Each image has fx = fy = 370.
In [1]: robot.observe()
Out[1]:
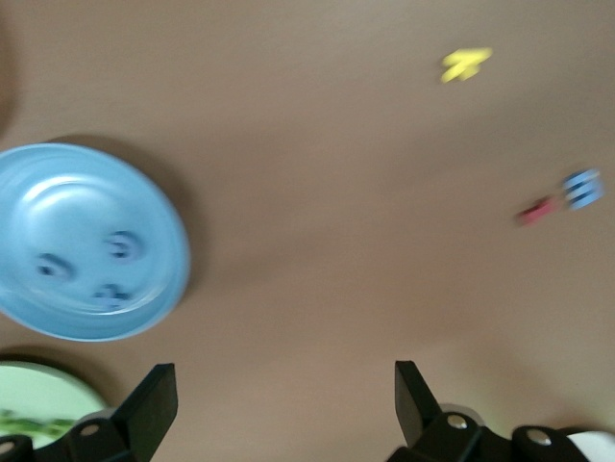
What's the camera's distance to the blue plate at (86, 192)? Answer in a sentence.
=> Looking through the camera, the blue plate at (86, 192) is about 0.343 meters away.
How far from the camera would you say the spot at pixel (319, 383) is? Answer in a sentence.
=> Looking through the camera, the spot at pixel (319, 383) is about 0.458 meters away.
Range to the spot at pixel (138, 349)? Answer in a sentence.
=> The camera depth at the spot at pixel (138, 349) is 0.420 meters.
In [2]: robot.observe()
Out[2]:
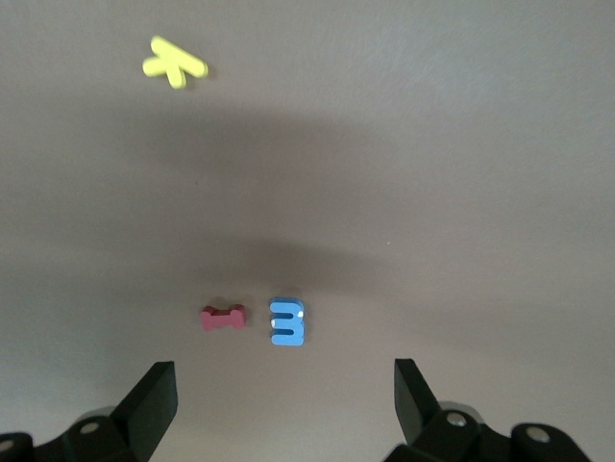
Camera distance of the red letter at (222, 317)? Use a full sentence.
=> The distance from the camera to the red letter at (222, 317) comes out to 0.272 meters.
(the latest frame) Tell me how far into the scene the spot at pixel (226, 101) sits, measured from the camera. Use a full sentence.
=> The distance from the camera to the spot at pixel (226, 101) comes out to 0.229 meters.
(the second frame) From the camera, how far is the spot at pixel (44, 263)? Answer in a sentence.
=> Judging by eye, the spot at pixel (44, 263) is 0.275 meters from the camera.
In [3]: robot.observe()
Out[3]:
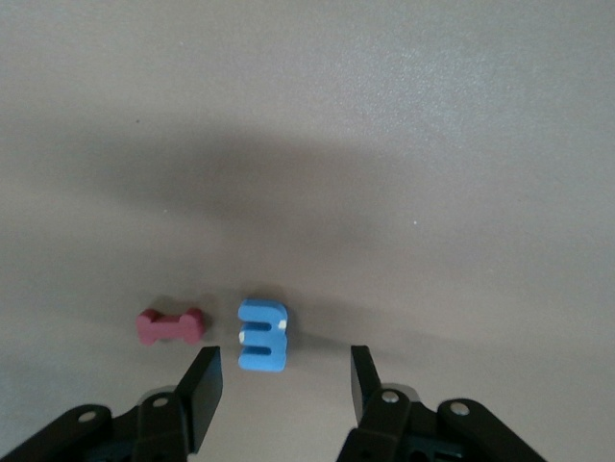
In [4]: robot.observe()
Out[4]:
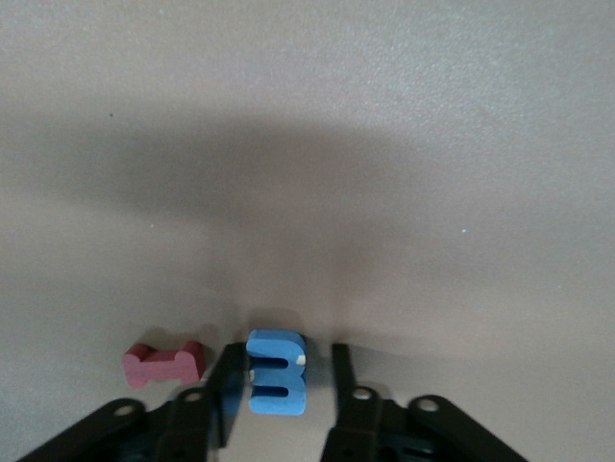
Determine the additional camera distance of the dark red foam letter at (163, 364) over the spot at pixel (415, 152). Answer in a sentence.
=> The depth gap between the spot at pixel (415, 152) and the farther dark red foam letter at (163, 364) is 0.021 meters.
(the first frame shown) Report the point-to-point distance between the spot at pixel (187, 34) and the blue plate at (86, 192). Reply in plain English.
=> Straight-line distance, the spot at pixel (187, 34) to the blue plate at (86, 192): 0.170 meters.
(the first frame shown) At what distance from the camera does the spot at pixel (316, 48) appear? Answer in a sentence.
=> Relative to the camera, the spot at pixel (316, 48) sits at a depth of 0.315 meters.
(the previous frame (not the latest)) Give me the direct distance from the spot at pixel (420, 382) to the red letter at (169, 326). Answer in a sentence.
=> The 3D distance between the spot at pixel (420, 382) and the red letter at (169, 326) comes to 0.132 meters.
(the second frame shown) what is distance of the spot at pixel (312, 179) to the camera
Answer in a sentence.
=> The z-distance from the camera to the spot at pixel (312, 179) is 0.241 meters.
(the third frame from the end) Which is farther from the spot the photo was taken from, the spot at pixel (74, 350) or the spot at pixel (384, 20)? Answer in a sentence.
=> Of the two, the spot at pixel (74, 350) and the spot at pixel (384, 20), the farther is the spot at pixel (74, 350).
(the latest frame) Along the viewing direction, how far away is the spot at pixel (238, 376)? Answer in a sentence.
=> From the lens, the spot at pixel (238, 376) is about 0.152 meters away.
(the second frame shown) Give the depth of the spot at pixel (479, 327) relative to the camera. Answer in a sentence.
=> Measured from the camera, the spot at pixel (479, 327) is 0.269 meters away.
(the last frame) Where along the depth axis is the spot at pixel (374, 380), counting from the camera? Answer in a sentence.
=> From the lens, the spot at pixel (374, 380) is about 0.156 meters away.
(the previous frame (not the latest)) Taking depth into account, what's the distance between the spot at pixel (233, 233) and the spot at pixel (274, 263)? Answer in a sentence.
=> Between the spot at pixel (233, 233) and the spot at pixel (274, 263), the distance is 0.024 meters.
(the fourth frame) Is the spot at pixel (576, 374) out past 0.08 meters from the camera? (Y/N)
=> Y
